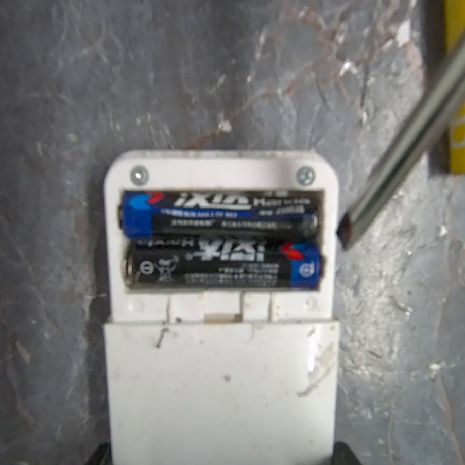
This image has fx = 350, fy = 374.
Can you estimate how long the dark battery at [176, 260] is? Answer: 4.4 cm, roughly.
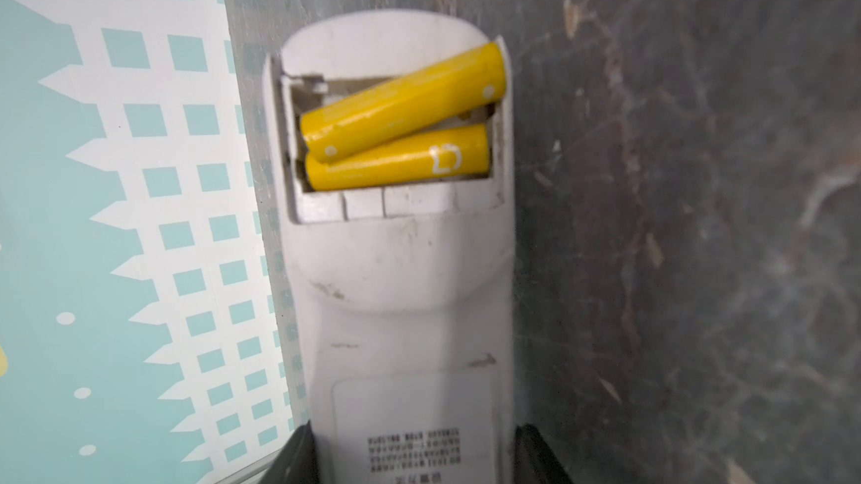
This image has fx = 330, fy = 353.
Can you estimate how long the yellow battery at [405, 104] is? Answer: 4.3 cm, roughly.
